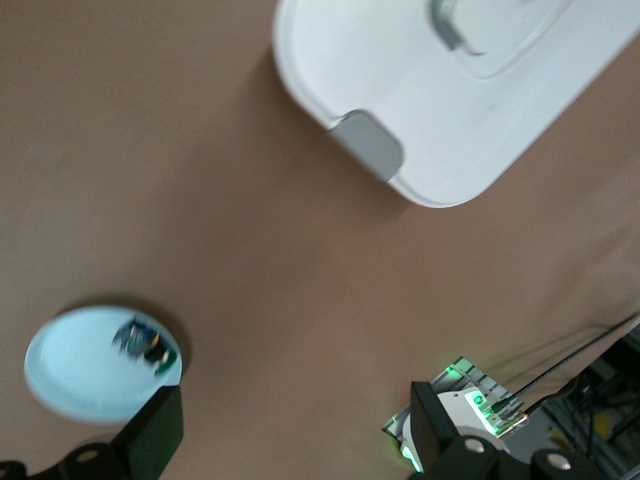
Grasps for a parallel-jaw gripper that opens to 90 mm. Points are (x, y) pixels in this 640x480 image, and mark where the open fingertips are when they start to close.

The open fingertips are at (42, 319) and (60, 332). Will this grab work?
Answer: Yes

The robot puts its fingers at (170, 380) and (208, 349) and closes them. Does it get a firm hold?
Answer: No

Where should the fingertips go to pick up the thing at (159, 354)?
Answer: [[116, 345], [157, 311]]

